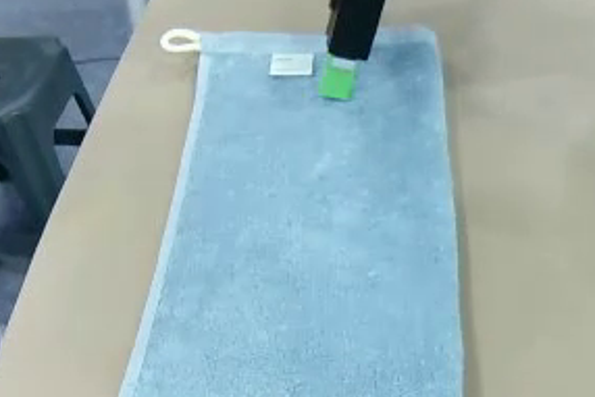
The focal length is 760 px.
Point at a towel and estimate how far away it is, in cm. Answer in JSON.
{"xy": [296, 352], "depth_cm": 40.6}
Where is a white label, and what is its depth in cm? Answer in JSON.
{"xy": [288, 63], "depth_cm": 55.7}
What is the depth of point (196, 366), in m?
0.398
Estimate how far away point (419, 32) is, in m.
0.571
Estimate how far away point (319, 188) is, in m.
0.480
